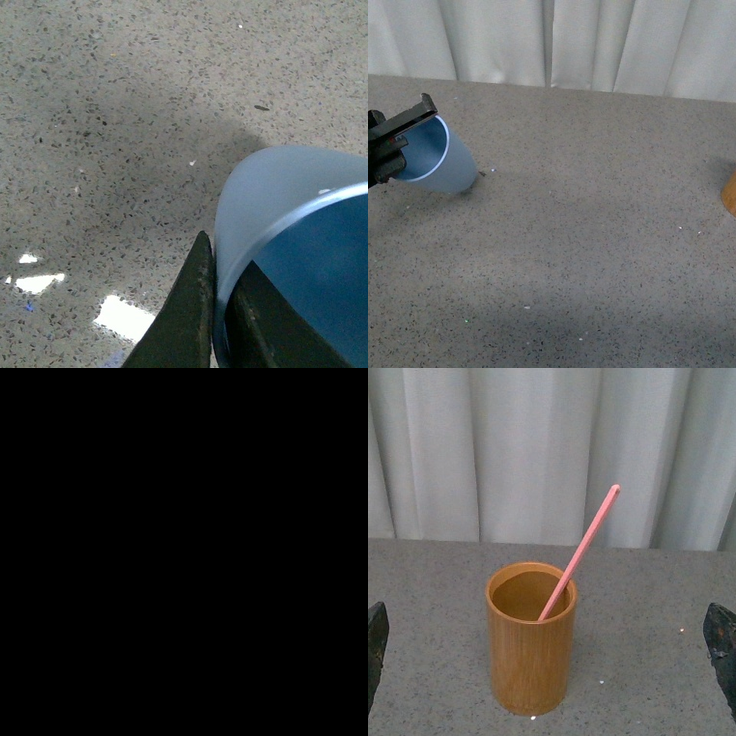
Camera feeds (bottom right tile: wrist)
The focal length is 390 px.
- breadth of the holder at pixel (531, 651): 74 millimeters
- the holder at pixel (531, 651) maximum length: 148 millimeters
